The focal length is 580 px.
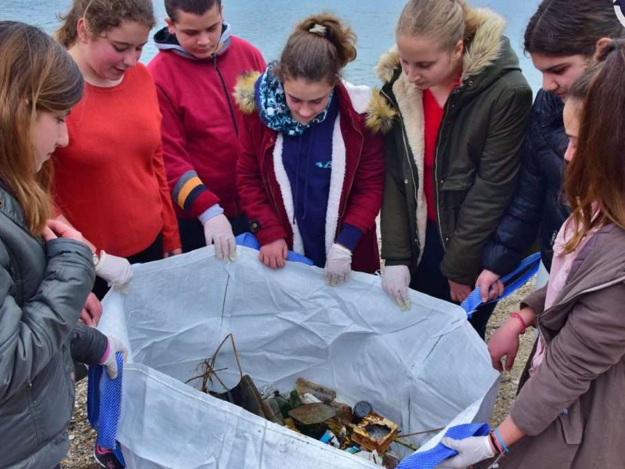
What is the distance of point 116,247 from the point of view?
1.71m

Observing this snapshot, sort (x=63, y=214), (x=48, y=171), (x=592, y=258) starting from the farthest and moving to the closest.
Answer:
(x=63, y=214), (x=48, y=171), (x=592, y=258)

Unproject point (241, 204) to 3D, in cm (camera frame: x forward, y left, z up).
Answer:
(204, 25, 10)

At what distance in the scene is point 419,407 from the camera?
168 centimetres

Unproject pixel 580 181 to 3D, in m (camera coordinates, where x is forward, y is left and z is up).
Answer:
(1.11, -0.50, 0.10)

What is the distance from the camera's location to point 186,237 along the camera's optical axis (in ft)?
7.24

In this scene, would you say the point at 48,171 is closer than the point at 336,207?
Yes

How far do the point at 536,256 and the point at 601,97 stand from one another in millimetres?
641

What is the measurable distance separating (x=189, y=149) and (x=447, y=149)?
35.2 inches

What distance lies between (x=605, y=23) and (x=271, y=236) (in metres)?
0.99

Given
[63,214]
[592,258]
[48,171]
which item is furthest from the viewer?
[63,214]

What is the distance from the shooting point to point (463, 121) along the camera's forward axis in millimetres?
1586

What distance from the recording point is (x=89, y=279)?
1050 mm

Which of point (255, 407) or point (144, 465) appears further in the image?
point (255, 407)

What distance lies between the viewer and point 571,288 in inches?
43.3

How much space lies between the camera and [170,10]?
1.86 metres

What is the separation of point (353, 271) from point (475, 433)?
2.08 feet

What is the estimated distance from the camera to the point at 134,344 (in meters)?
1.67

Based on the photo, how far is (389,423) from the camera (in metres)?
1.62

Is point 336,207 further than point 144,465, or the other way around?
point 336,207

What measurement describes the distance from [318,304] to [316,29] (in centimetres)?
79

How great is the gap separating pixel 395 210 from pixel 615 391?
2.68 feet

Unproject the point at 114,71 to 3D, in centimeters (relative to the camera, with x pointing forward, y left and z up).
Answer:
(158, 55, 45)
